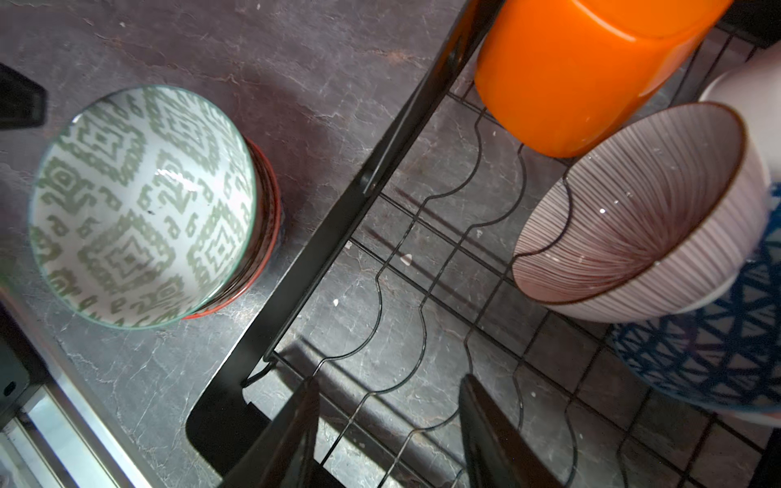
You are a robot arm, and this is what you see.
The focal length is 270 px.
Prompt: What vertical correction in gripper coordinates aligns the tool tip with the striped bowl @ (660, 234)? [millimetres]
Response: The gripper's vertical error to the striped bowl @ (660, 234), expressed in its own frame, is 21 millimetres up.

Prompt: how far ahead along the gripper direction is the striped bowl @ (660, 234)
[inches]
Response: 3.0 inches ahead.

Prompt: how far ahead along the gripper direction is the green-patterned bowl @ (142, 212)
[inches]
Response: 4.1 inches ahead.

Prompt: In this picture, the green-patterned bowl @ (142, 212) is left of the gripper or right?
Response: Left!

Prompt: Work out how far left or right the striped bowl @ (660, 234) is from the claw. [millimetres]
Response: It comes to 153 millimetres to the right.

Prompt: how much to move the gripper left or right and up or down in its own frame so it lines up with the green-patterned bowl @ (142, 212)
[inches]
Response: The gripper should go 6.3 inches to the left and 0.9 inches up.

